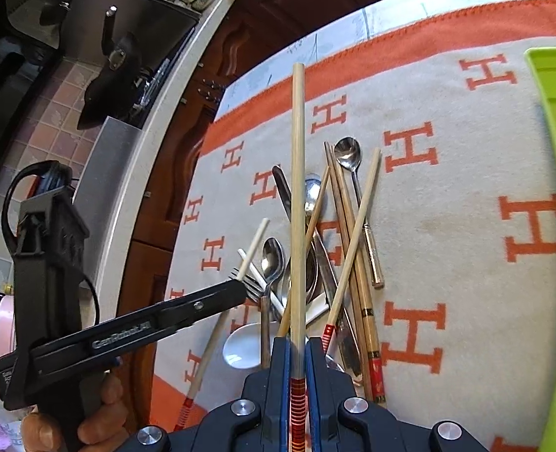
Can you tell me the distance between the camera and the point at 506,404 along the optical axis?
0.112m

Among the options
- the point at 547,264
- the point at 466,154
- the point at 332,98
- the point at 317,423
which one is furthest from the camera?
the point at 332,98

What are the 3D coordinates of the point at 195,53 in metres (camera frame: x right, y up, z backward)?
(-0.207, 0.434, -0.647)

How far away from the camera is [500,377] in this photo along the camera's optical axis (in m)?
0.122

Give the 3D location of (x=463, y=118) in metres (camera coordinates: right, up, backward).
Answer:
(0.143, 0.092, -0.197)

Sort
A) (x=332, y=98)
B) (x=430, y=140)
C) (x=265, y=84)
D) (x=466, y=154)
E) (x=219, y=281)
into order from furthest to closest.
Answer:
(x=265, y=84) > (x=219, y=281) > (x=332, y=98) > (x=430, y=140) > (x=466, y=154)

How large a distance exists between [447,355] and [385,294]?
63 millimetres

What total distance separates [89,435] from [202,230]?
0.324 m

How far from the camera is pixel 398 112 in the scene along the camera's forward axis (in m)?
0.246

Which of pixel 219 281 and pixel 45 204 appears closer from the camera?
pixel 45 204

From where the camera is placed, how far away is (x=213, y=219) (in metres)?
0.412

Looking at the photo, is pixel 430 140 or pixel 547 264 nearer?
pixel 547 264

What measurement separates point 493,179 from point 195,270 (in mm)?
365

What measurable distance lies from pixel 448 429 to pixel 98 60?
4.513ft

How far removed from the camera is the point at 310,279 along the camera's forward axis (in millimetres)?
249

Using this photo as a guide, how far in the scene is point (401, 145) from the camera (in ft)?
0.764

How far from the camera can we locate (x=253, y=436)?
0.065 metres

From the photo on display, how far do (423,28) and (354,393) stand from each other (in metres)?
0.356

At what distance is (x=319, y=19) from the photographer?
0.817m

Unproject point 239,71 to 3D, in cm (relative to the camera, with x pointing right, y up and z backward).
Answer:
(-11.1, 44.0, -77.0)

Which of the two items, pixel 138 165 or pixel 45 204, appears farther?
pixel 138 165

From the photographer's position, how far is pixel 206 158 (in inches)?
19.95

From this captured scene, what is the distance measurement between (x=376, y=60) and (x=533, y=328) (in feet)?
0.987
